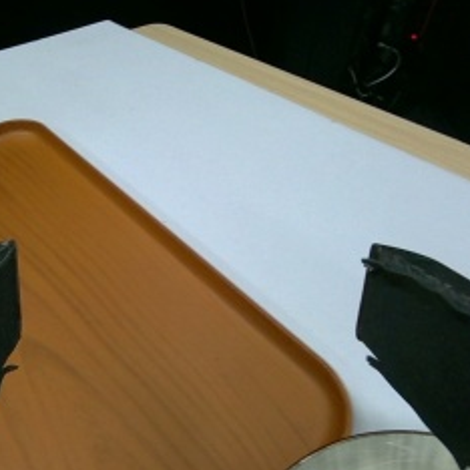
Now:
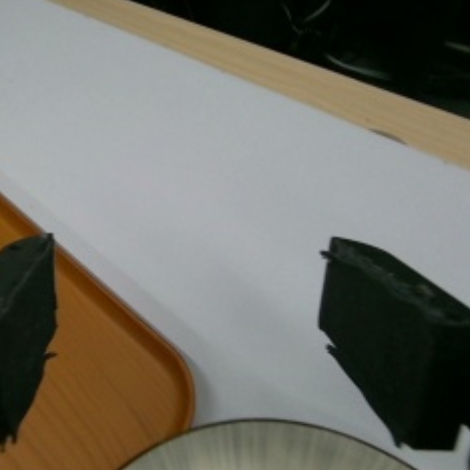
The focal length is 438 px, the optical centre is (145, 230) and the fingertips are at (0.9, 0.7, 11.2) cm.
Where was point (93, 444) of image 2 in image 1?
[251, 444]
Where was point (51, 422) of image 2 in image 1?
[208, 419]
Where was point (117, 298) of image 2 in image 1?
[261, 306]
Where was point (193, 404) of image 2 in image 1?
[350, 414]
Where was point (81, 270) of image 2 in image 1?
[222, 277]
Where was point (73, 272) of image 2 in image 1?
[212, 279]
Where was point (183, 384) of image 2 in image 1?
[335, 395]
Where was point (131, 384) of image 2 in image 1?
[280, 391]
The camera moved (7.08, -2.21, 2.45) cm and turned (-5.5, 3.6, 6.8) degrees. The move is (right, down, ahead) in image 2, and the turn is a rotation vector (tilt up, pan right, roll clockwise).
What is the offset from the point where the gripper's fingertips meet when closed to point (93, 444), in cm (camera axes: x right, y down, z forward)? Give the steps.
In image 1: (251, 444)
Lens distortion: small
With the camera's turn undone = (251, 444) rotated by (5.5, -3.6, -6.8) degrees = (240, 380)
Shift in x = 240 - 93 = 147 px
Pixels from centre = 240 - 145 = 95 px
Depth = (focal length · move right - pixels from centre · move ahead) / shift = (438 · 7.08 - 95 · 2.45) / 147 = (3101.04 - 232.75) / 147 = 2868.29 / 147 = 19.5 cm
Right of the camera = (x - centre x) · depth / focal length = (93 - 145) · 19.5 / 438 = -2.3 cm
Down from the camera = (y - centre y) · depth / focal length = (444 - 230) · 19.5 / 438 = 9.5 cm
From the fingertips = (right, down, depth) - fingertips = (-2.3, 9.5, 19.5) - (0.9, 0.7, 11.2) = (-3.2, 8.8, 8.3) cm
Is that point where the fingertips would close? no
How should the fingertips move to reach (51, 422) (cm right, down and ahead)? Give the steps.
In image 1: (208, 419)
Lens distortion: small
With the camera's turn undone = (208, 419) rotated by (5.5, -3.6, -6.8) degrees = (197, 363)
Shift in x = 197 - 51 = 146 px
Pixels from centre = 197 - 145 = 52 px
Depth = (focal length · move right - pixels from centre · move ahead) / shift = (438 · 7.08 - 52 · 2.45) / 146 = (3101.04 - 127.4) / 146 = 2973.64 / 146 = 20.4 cm
Right of the camera = (x - centre x) · depth / focal length = (51 - 145) · 20.4 / 438 = -4.4 cm
Down from the camera = (y - centre y) · depth / focal length = (422 - 230) · 20.4 / 438 = 8.9 cm
From the fingertips = (right, down, depth) - fingertips = (-4.4, 8.9, 20.4) - (0.9, 0.7, 11.2) = (-5.3, 8.2, 9.2) cm
Is that point where the fingertips would close? no
